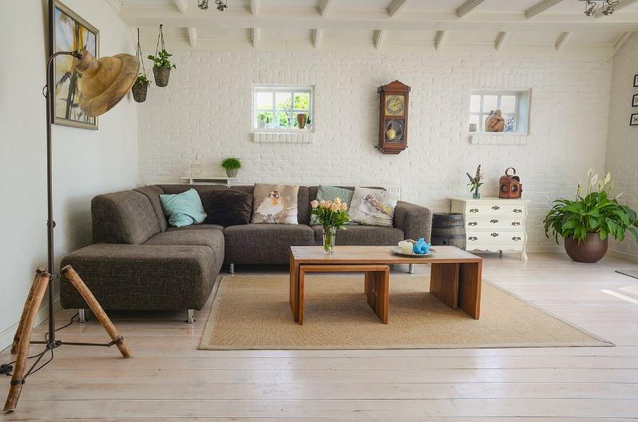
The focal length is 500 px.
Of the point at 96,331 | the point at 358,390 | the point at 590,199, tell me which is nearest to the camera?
the point at 358,390

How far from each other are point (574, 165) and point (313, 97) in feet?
11.4

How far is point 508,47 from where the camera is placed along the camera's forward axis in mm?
6223

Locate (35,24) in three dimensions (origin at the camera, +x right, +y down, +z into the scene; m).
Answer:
(-1.89, -1.25, 3.34)

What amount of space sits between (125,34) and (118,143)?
125cm

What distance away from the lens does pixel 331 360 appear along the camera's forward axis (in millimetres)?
2816

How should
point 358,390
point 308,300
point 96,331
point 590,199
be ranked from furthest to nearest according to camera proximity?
point 590,199 > point 308,300 > point 96,331 > point 358,390

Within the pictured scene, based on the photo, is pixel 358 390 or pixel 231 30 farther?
pixel 231 30

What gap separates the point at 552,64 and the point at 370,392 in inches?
215

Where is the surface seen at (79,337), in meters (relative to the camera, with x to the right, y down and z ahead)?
(-1.50, 0.79, 3.13)

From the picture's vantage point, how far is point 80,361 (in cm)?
274

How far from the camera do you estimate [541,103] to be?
6.35 m

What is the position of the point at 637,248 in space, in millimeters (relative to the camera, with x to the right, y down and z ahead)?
(3754, 437, 5891)

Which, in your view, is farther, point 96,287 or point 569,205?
point 569,205

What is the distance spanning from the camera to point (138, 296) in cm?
334

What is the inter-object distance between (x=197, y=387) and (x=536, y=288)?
3.38m

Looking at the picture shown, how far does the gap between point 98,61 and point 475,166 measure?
489 centimetres

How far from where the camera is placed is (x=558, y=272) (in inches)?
208

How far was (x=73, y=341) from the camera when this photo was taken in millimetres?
3068

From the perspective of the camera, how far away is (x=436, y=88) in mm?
6227

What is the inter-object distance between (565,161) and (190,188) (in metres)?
4.70

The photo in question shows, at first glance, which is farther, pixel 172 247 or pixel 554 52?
pixel 554 52

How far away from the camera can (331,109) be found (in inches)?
242
